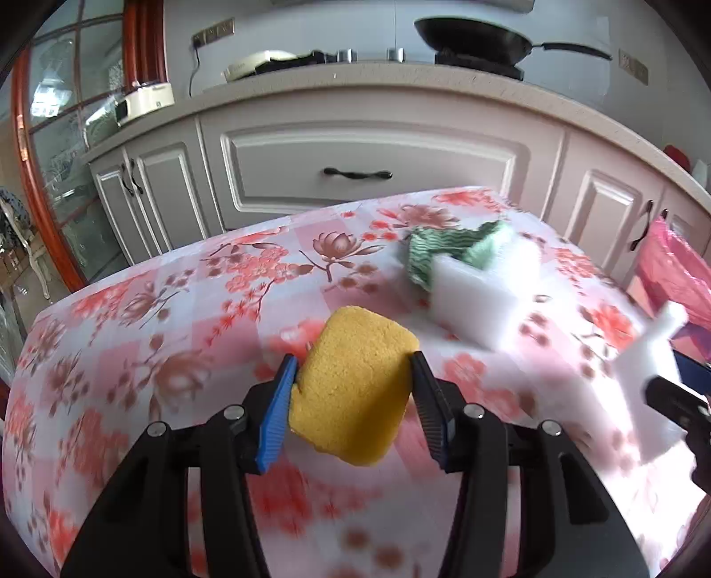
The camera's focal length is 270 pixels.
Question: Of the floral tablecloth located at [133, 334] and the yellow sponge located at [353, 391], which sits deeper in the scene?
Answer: The floral tablecloth.

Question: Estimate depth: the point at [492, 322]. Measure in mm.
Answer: 154 mm.

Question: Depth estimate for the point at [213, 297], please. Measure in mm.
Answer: 220 mm.

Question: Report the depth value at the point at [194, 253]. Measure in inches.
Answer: 10.8 in.

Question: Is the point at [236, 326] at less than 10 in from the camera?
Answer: Yes.

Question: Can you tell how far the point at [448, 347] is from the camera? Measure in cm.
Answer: 17.7 cm.

